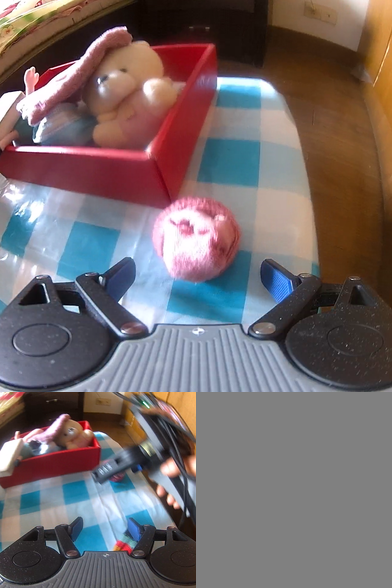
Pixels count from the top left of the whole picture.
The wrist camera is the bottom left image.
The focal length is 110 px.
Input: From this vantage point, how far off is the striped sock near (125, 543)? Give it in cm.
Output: 18.5 cm
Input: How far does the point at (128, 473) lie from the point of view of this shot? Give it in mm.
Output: 290 mm
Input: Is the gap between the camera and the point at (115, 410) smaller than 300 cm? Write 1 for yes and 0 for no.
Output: 1
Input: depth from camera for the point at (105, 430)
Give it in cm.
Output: 102.1 cm
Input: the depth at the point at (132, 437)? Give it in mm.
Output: 920 mm
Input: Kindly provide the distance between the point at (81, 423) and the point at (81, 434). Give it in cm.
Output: 12.3 cm
